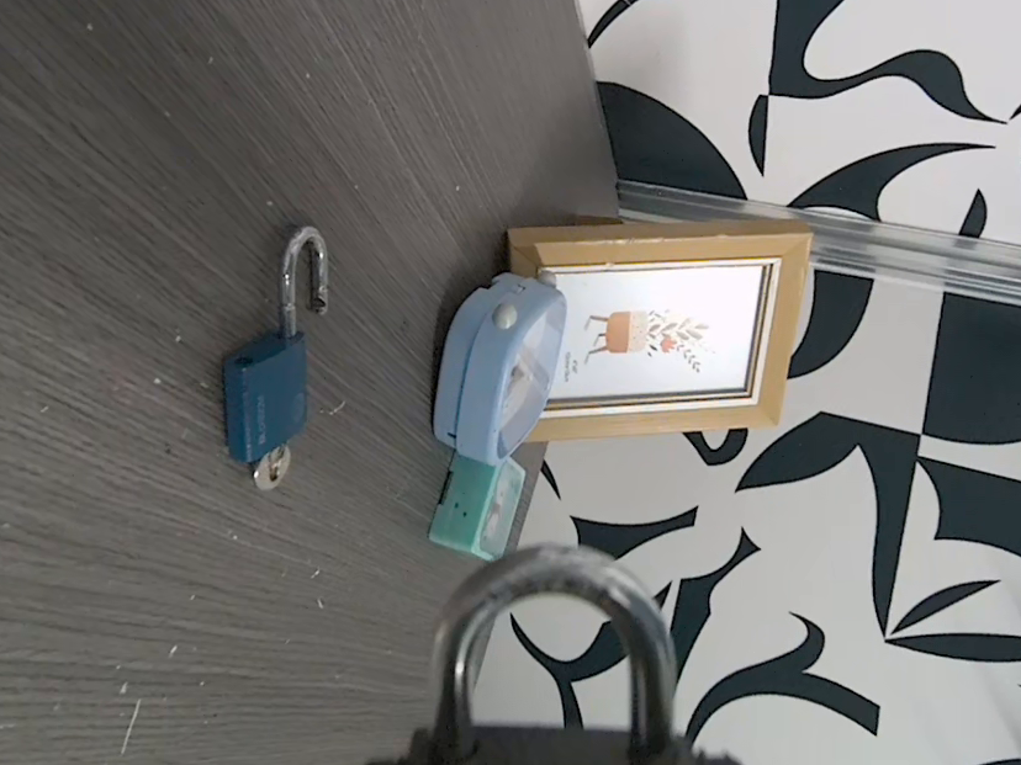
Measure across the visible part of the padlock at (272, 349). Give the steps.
True size ≈ 8.2 cm
Endpoints: (251, 466), (295, 232)
Apparent size = sqrt((295 - 251)^2 + (466 - 232)^2) = 238 px
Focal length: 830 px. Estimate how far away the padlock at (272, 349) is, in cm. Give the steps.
Distance from the camera = focal length * true size / apparent size = 830 * 8.2 / 238 = 28.6 cm
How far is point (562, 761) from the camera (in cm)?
9.0
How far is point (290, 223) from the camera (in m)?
0.314
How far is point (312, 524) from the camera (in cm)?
36.7
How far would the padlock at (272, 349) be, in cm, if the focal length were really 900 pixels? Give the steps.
Distance from the camera = focal length * true size / apparent size = 900 * 8.2 / 238 = 31.0 cm
